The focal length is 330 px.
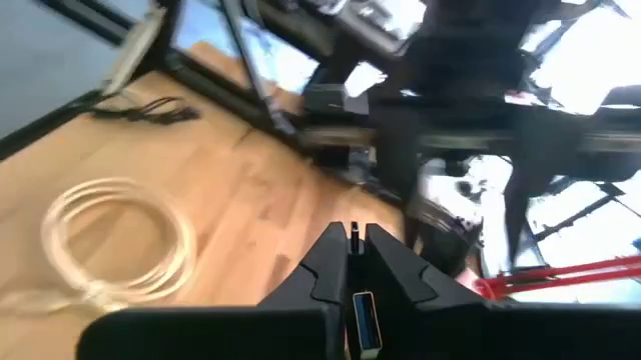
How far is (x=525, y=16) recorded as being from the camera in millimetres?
144

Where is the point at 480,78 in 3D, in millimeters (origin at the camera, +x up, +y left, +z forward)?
(54, -80, 168)

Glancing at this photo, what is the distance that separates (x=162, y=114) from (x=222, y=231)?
21.1 centimetres

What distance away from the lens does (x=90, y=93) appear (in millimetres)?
455

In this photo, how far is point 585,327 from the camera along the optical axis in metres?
0.035

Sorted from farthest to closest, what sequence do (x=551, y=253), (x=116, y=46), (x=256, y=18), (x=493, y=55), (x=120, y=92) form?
(x=551, y=253) → (x=256, y=18) → (x=116, y=46) → (x=120, y=92) → (x=493, y=55)

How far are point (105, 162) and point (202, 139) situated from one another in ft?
0.469

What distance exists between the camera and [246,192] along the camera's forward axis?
19.19 inches

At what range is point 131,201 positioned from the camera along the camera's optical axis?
1.266ft

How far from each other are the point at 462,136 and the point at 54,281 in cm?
36.8

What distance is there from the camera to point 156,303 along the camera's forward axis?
1.081ft

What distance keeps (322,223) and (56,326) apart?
13.44 inches

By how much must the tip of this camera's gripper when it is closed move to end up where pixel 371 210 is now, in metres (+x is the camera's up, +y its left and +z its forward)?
(-0.036, -0.075, 0.508)

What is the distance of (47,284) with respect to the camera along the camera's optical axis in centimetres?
29.4

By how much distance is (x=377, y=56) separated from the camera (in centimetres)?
85.3

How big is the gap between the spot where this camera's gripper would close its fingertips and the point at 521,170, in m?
0.096

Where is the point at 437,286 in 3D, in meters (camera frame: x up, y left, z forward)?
(-0.021, -0.022, 0.064)

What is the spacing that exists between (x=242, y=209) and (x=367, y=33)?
0.619 m

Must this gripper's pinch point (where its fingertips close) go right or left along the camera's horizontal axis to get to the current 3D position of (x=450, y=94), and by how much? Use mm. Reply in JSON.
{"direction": "right", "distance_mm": 56}

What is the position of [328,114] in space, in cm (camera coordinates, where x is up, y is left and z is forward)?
(3.8, -0.1, 18.1)

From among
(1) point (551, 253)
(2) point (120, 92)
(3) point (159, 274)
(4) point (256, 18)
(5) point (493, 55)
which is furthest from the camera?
(1) point (551, 253)

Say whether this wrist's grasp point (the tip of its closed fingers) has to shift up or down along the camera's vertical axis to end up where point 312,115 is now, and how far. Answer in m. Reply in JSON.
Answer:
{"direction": "up", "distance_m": 0.057}

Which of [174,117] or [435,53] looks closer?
[435,53]

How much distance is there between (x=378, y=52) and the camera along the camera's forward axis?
2.777ft

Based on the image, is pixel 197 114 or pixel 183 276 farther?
pixel 197 114

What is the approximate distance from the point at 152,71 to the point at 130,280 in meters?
0.379

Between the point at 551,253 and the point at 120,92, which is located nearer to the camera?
the point at 120,92
